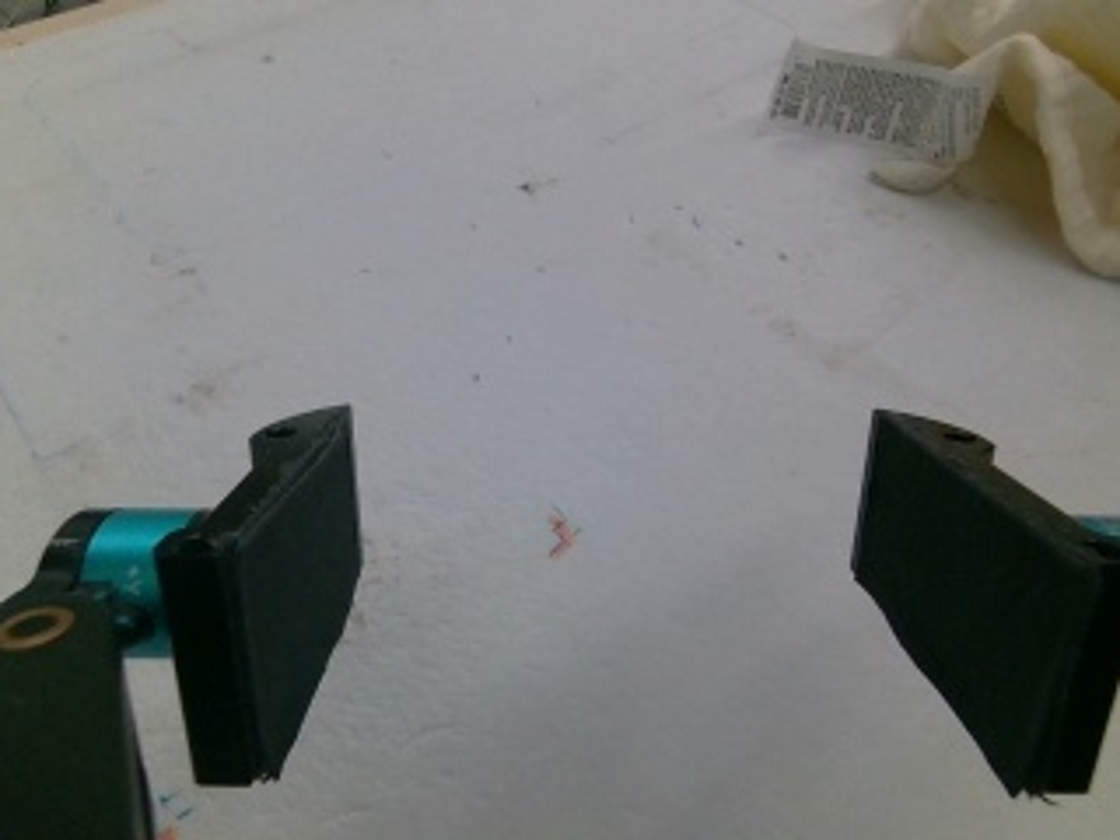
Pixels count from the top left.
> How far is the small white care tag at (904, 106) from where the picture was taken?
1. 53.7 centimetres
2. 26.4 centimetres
2
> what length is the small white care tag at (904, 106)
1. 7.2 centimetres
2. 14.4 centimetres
1
